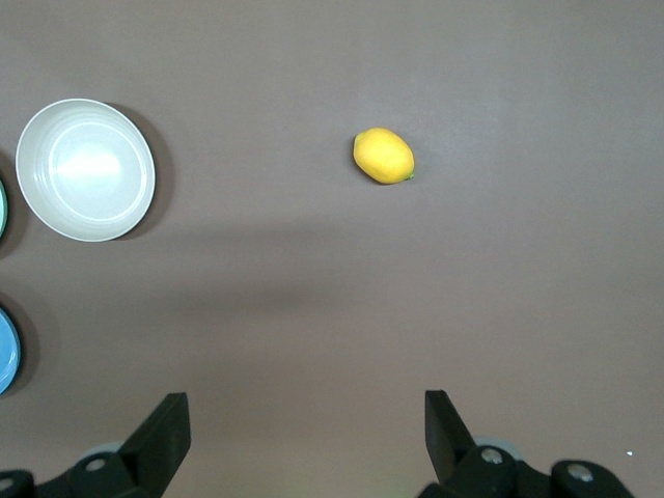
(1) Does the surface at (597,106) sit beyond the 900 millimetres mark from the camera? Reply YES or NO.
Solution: NO
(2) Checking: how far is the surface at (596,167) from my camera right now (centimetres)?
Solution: About 55.4 centimetres.
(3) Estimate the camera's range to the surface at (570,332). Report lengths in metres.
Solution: Close to 0.592 metres.
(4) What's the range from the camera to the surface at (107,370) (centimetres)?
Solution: Roughly 63.1 centimetres.
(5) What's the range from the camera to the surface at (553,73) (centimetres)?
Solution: That's 53.7 centimetres.
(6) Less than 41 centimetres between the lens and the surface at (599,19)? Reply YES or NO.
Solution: NO
